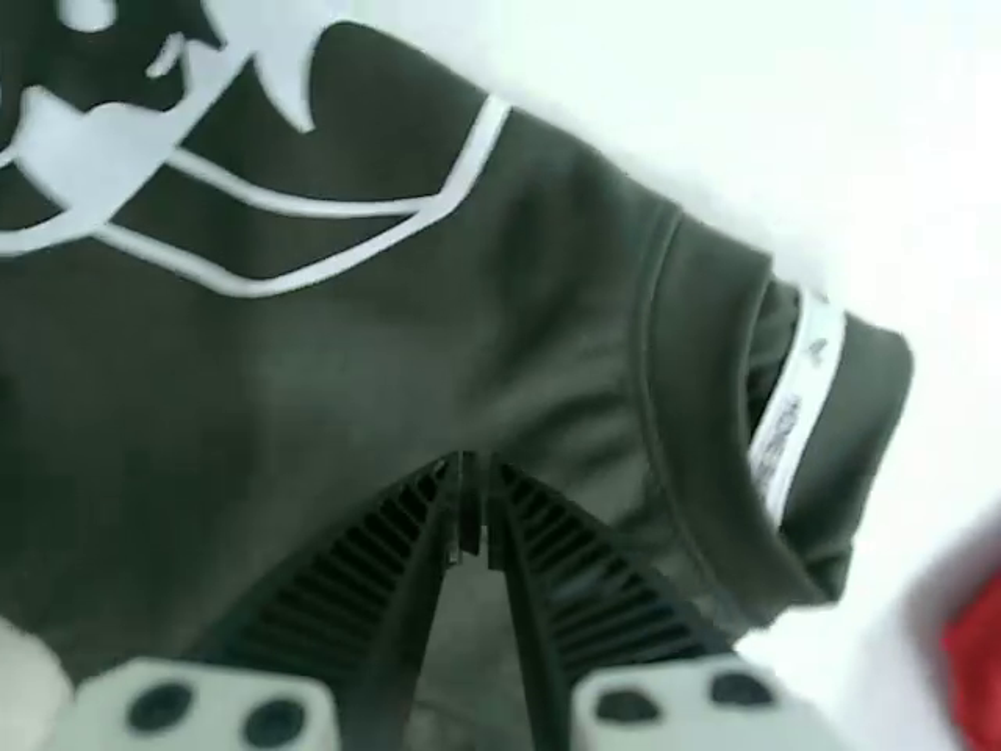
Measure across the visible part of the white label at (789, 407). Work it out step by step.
True span ≈ 1.2 cm
Endpoints: (770, 401), (819, 417)
Span in pixels = √((819 − 770)² + (417 − 401)²) = 52 px
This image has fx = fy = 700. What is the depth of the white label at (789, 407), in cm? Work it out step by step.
Distance from the camera = focal length × true span ÷ span in pixels = 700 × 1.2 ÷ 52 = 16.2 cm
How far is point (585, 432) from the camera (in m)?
0.165
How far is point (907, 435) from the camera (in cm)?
17.6
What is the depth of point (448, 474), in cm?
12.6
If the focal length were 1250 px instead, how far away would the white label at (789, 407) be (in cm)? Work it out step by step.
Distance from the camera = focal length × true span ÷ span in pixels = 1250 × 1.2 ÷ 52 = 28.8 cm
